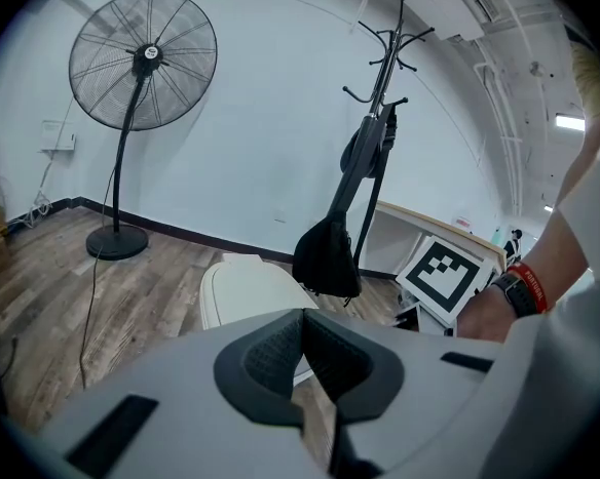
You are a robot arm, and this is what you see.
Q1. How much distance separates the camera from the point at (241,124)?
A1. 848 millimeters

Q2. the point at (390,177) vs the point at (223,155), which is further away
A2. The point at (390,177)

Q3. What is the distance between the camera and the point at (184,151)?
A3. 812 millimeters

